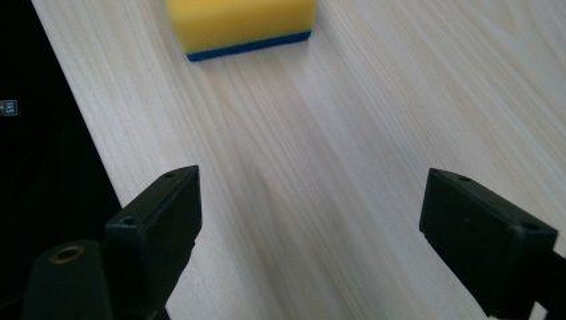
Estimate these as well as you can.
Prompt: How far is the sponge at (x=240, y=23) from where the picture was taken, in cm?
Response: Roughly 14 cm.

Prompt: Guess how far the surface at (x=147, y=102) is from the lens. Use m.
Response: I'd estimate 0.15 m.

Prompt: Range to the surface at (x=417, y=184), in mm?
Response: 149 mm.

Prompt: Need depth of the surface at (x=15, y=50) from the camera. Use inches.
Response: Estimated at 10 in.

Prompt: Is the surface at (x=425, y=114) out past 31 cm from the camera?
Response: no

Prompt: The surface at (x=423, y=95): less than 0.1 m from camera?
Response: no

